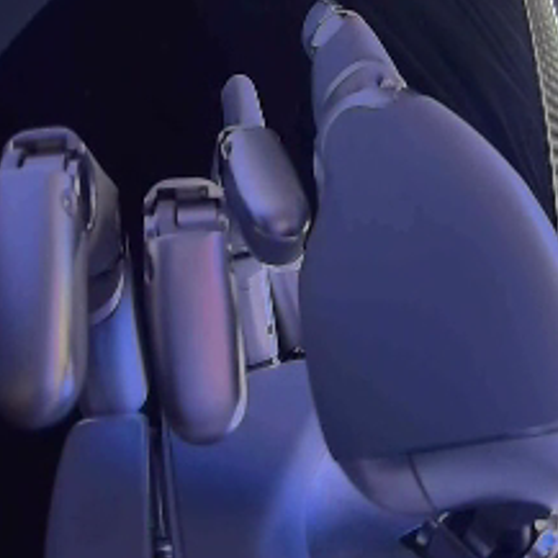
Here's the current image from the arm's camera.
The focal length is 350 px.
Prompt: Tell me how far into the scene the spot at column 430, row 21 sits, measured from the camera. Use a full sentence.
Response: Measured from the camera, the spot at column 430, row 21 is 39.0in away.

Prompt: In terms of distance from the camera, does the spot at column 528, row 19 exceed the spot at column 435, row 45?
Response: yep

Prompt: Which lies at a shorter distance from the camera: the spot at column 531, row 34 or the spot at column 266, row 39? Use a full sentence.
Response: Weighing the spot at column 531, row 34 against the spot at column 266, row 39 for camera distance, the nearer is the spot at column 266, row 39.

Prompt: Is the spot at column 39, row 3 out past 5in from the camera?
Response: yep

